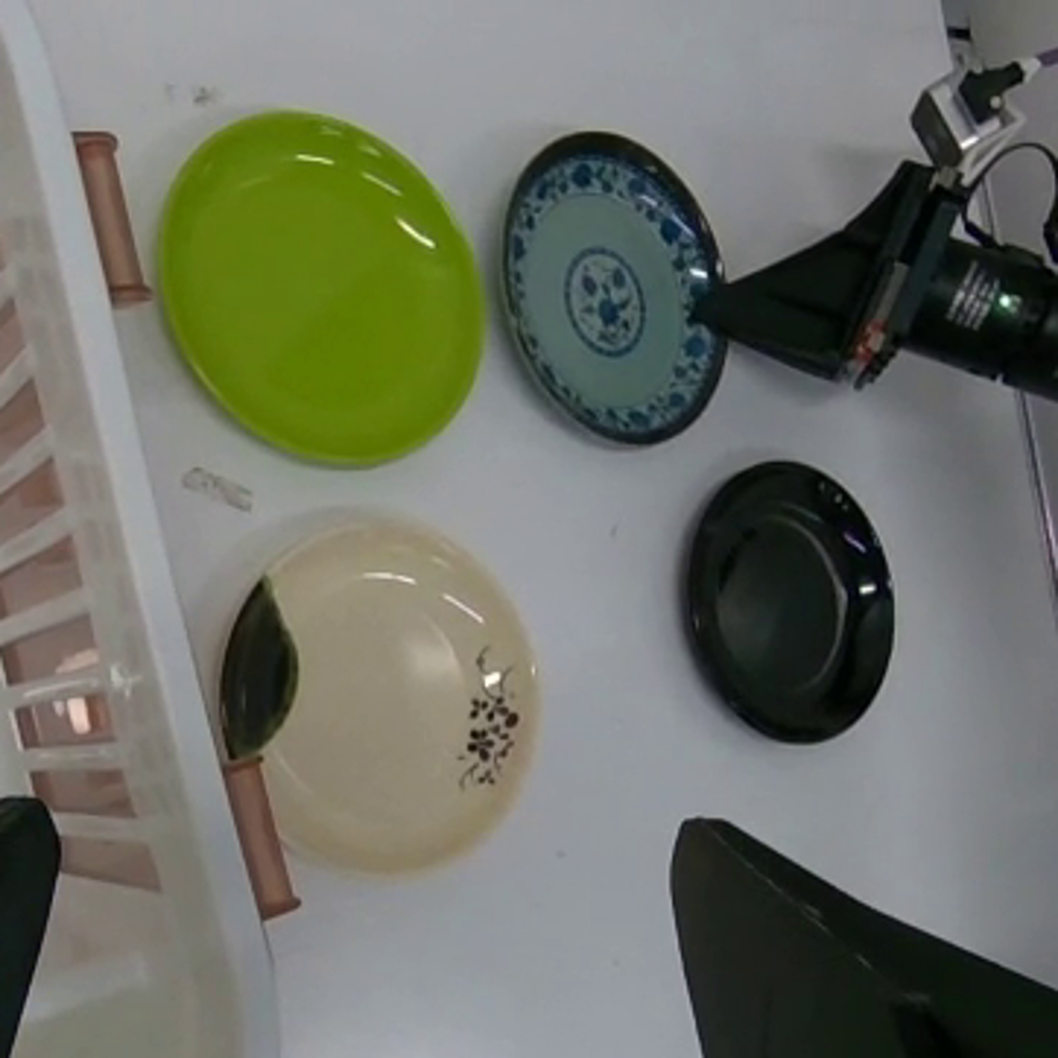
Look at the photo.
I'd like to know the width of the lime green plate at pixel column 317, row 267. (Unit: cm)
14.8 cm.
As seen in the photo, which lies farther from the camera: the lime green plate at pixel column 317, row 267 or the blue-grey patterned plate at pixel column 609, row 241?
The blue-grey patterned plate.
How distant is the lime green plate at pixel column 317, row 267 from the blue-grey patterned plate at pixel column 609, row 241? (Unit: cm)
16.8 cm.
